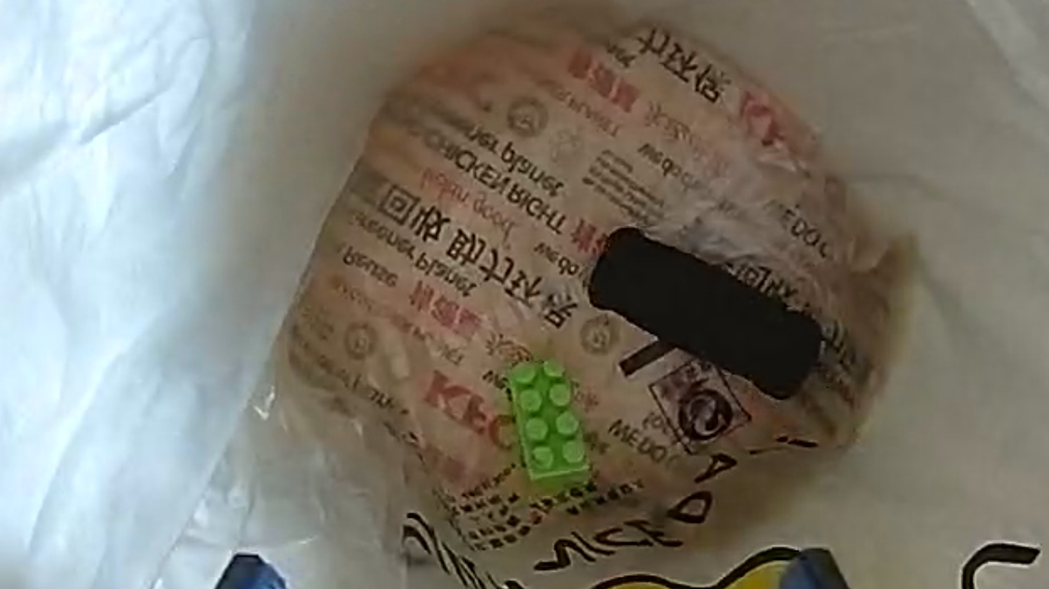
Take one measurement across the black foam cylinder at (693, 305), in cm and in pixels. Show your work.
Real size ≈ 9.2 cm
Opposite edges: (596, 258), (819, 367)
Apparent size = √((819 − 596)² + (367 − 258)²) = 248 px
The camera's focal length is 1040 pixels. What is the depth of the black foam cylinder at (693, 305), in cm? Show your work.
Depth = focal length × real size / apparent size = 1040 × 9.2 / 248 = 38.6 cm
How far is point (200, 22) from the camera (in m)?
0.148
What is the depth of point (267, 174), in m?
0.232
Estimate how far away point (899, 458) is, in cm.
30.0
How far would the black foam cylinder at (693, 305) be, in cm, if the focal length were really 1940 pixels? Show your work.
Depth = focal length × real size / apparent size = 1940 × 9.2 / 248 = 72.0 cm
